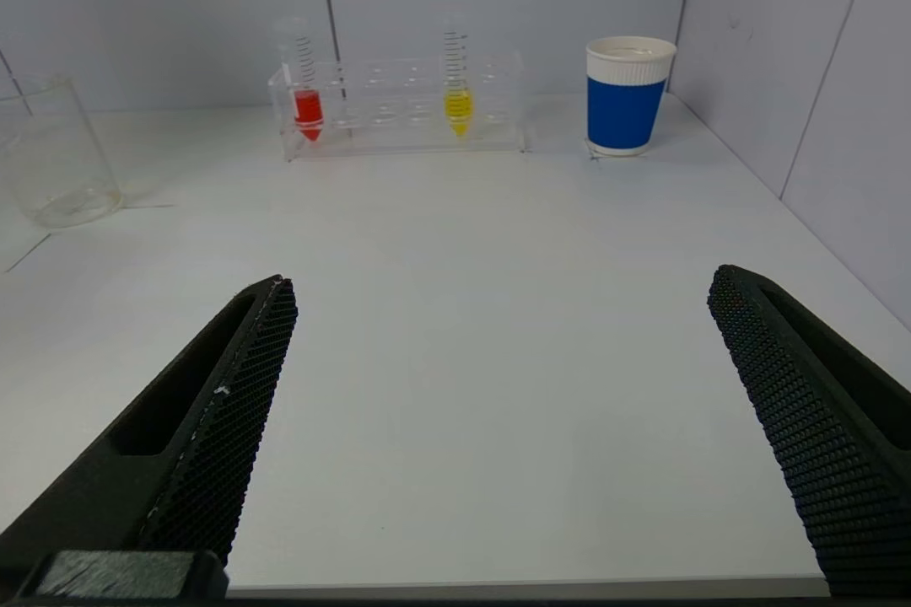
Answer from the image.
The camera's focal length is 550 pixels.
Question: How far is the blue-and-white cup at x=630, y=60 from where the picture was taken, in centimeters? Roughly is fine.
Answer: The camera is 45 centimeters from the blue-and-white cup at x=630, y=60.

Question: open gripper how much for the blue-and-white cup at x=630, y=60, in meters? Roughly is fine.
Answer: Around 0.06 meters, I'd say.

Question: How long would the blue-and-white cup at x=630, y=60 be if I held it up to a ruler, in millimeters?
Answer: close to 111 millimeters

